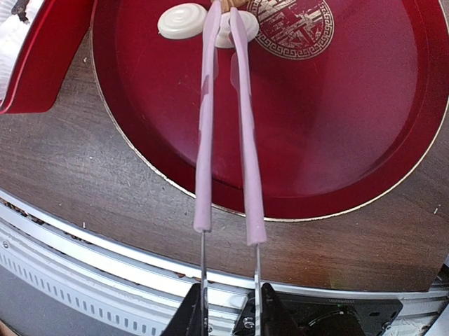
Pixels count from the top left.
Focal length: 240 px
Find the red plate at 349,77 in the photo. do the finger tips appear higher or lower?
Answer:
In the photo, the finger tips appear lower than the red plate at 349,77.
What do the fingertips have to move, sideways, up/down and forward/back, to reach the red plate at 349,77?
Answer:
0.093 meters to the right, 0.086 meters up and 0.114 meters forward, relative to the hand.
